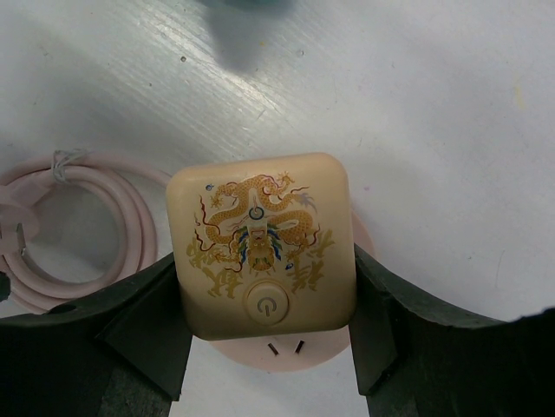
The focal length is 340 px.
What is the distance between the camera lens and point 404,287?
93 mm

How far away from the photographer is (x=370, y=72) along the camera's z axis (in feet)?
0.610

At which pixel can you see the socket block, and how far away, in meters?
(261,248), 0.102 meters

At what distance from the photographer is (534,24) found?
7.15 inches

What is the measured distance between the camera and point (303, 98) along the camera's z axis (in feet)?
0.618

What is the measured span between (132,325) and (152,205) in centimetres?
12.6

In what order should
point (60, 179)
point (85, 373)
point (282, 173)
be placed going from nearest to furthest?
point (85, 373), point (282, 173), point (60, 179)

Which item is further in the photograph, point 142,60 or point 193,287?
point 142,60

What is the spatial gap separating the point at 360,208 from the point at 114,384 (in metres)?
0.151

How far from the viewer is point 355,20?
0.599 feet

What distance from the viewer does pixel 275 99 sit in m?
0.189

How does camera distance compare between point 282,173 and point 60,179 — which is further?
point 60,179

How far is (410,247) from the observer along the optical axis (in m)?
0.198

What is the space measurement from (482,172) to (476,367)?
0.172m

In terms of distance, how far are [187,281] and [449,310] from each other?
0.239 ft

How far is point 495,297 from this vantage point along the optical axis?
20.2cm

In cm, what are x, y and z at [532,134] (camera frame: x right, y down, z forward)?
(13.9, -4.1, 18.9)

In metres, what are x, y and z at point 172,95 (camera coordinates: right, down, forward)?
(-0.063, -0.062, 0.189)
